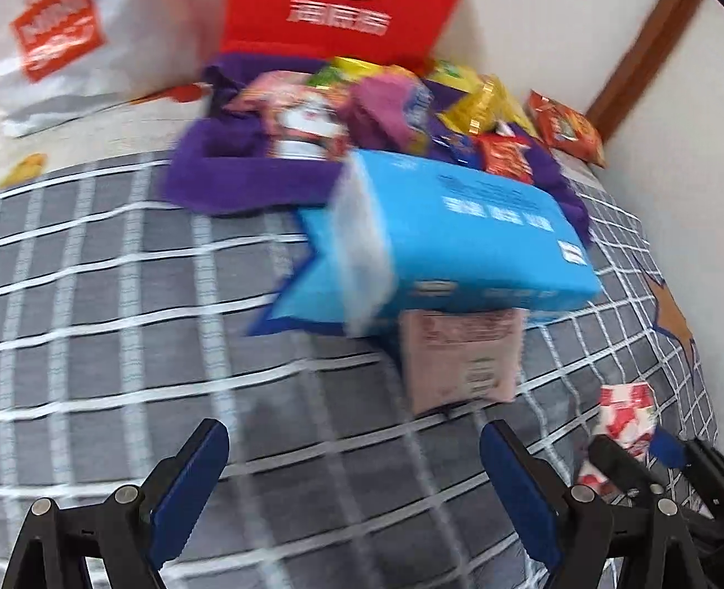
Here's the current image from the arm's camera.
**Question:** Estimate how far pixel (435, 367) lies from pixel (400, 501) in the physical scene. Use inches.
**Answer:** 2.5 inches

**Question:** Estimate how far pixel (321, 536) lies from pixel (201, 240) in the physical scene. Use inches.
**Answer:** 6.3 inches

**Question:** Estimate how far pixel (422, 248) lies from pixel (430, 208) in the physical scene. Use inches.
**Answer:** 1.0 inches

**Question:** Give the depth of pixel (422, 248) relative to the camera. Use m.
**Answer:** 0.140 metres

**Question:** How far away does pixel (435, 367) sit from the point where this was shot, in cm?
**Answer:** 15.2 centimetres

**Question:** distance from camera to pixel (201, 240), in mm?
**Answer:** 176 millimetres

